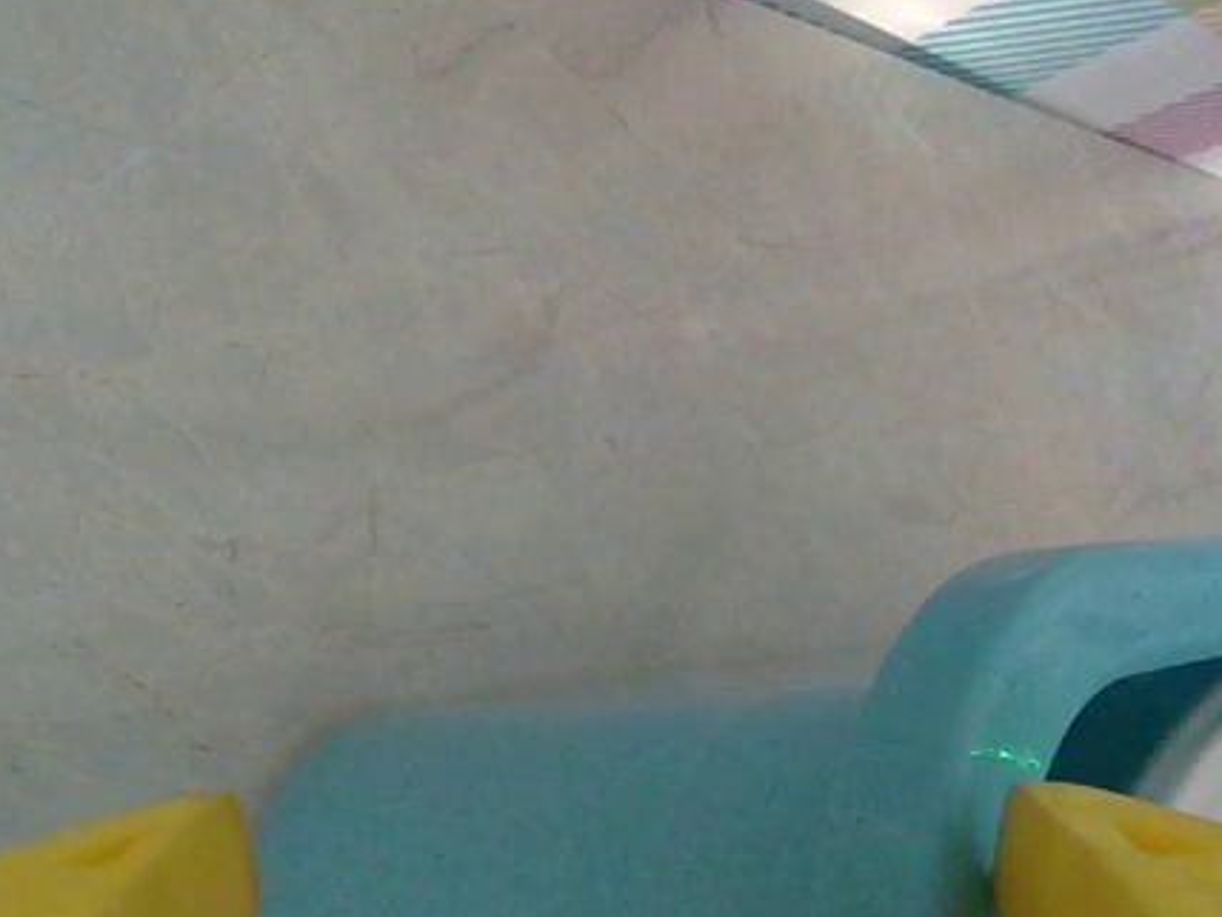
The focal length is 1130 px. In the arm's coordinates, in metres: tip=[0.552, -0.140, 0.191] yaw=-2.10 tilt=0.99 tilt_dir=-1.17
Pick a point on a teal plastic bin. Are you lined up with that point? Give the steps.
Teal plastic bin: at (695, 904)
Where the gripper would land, going straight down: (39, 794)
Offset right in the picture ~ 0.038 m
Offset up in the picture ~ -0.010 m
Picture right, in the arm's axes = (cos(yaw), sin(yaw)) = (cos(-2.10), sin(-2.10)) = (-0.505, -0.863)
Picture up, in the arm's axes = (-sin(yaw), cos(yaw)) = (0.863, -0.505)
Move = offset right * picture right + offset up * picture up = 0.038 * (-0.505, -0.863) + (-0.010) * (0.863, -0.505) = (-0.028, -0.028) m
Target = tip + move = (0.552, -0.140) + (-0.028, -0.028) = (0.524, -0.168) m
Length of the move = sqrt((-0.028)**2 + (-0.028)**2) = 0.040 m
Lined up (within 0.02 m)? 0.040 >= 0.02, so no
